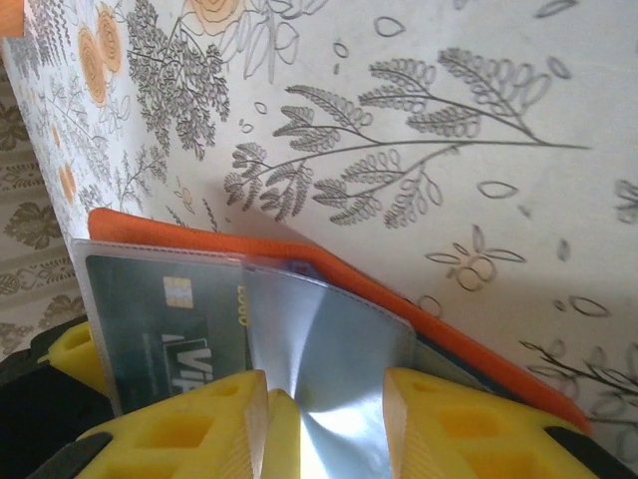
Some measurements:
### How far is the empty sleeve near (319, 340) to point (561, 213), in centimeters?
6.9

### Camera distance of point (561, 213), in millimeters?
61

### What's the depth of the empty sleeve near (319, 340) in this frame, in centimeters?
10.8

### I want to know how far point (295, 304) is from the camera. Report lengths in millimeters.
108

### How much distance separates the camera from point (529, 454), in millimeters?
58

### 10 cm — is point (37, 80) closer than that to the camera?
No.

